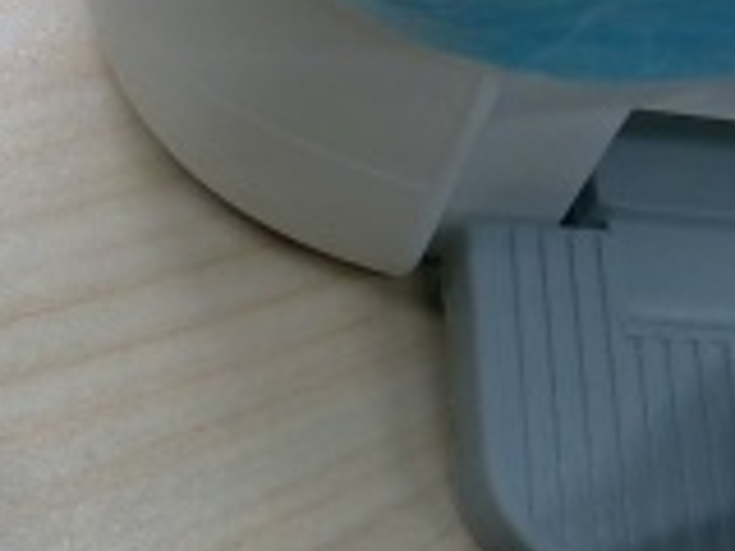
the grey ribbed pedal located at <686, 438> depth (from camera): 0.102 metres
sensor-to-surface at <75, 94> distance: 0.131 metres
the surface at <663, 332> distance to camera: 0.113 metres
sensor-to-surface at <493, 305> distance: 0.110 metres
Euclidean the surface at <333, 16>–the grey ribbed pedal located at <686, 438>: 0.054 metres
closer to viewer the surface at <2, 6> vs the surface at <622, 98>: the surface at <622, 98>
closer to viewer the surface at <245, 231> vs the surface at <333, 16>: the surface at <333, 16>
